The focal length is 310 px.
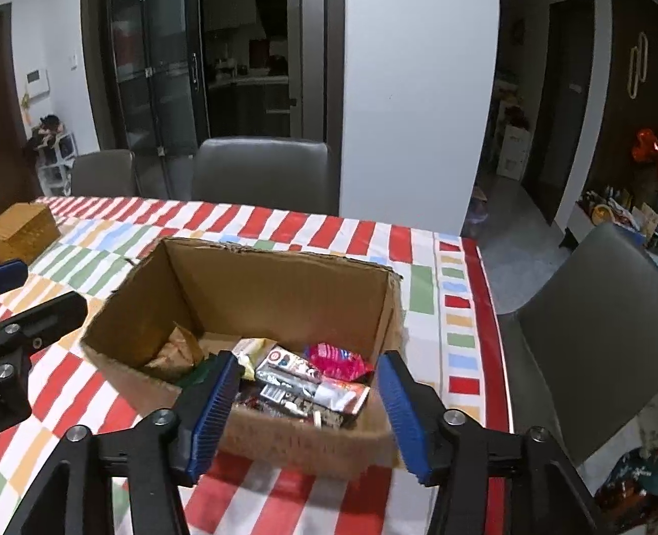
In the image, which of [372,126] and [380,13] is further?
[372,126]

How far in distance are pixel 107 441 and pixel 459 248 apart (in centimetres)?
57.9

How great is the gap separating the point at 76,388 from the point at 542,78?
372.3cm

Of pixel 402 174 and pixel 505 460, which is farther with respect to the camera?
pixel 402 174

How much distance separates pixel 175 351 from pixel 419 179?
1.225 metres

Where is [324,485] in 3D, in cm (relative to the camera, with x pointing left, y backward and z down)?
(0.0, -23.9, 20.3)

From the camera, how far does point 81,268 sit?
1.520ft

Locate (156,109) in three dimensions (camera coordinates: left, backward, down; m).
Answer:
(0.963, -1.405, -0.908)

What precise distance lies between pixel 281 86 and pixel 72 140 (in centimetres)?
217.3

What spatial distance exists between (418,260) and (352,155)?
35.25 inches

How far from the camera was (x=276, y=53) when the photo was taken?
114.51 inches

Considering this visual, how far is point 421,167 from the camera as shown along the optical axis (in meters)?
1.237

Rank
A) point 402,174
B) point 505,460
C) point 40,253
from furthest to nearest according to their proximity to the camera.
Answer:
point 402,174 > point 40,253 > point 505,460

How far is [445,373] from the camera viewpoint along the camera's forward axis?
34.0cm

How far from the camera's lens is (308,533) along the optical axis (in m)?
0.200

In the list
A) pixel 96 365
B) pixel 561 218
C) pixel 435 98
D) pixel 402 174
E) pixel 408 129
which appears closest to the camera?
pixel 96 365

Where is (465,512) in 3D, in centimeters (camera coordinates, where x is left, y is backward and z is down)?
(-3.1, -4.7, 5.2)

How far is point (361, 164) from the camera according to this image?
4.239ft

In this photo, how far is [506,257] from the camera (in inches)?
70.60

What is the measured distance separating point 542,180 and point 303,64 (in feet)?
8.051

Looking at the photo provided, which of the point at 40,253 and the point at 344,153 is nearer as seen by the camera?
the point at 40,253

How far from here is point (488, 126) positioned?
9.954 feet

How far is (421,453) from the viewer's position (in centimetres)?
7.1
